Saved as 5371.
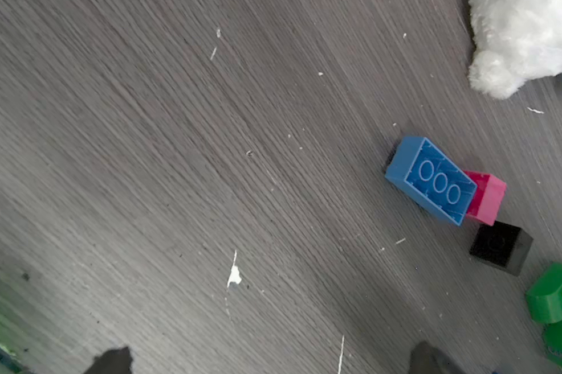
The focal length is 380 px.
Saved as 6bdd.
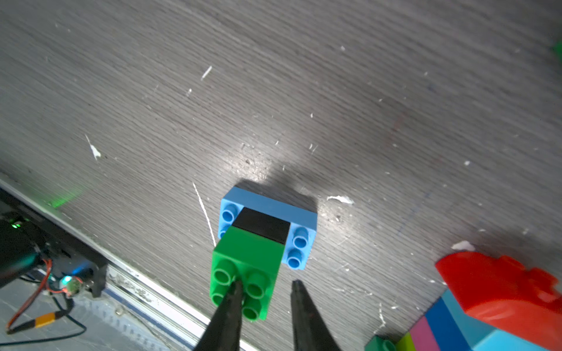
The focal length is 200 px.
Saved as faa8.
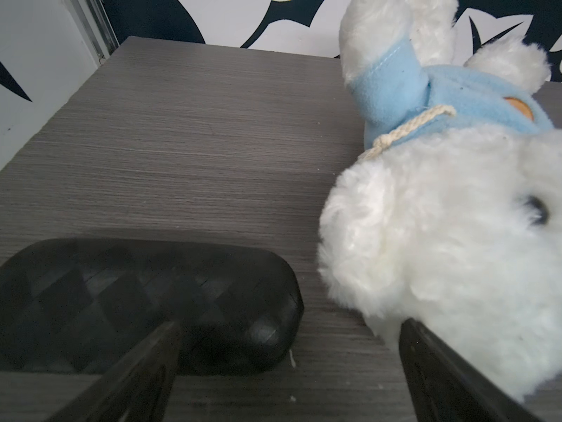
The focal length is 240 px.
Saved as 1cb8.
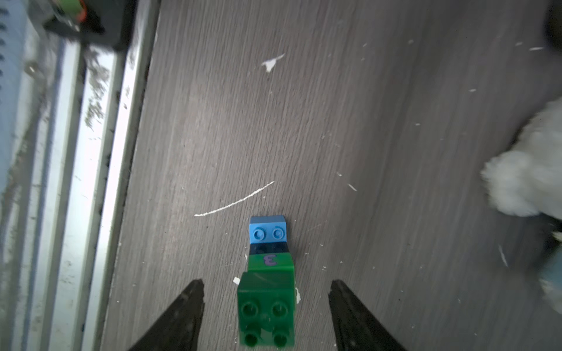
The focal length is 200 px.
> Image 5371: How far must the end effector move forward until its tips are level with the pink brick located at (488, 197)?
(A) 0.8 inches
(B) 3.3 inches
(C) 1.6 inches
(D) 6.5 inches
D
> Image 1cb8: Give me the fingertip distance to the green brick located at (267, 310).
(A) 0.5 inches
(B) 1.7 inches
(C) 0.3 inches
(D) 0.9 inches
D
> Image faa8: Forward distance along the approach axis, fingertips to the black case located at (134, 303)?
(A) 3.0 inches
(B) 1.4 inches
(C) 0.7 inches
C
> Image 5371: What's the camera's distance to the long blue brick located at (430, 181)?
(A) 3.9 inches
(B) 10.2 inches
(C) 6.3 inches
B
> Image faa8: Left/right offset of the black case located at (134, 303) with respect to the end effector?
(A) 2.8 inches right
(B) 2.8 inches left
B
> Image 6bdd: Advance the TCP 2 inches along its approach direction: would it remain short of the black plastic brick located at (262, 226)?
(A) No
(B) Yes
A
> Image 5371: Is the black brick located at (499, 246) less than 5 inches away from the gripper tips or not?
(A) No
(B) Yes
A
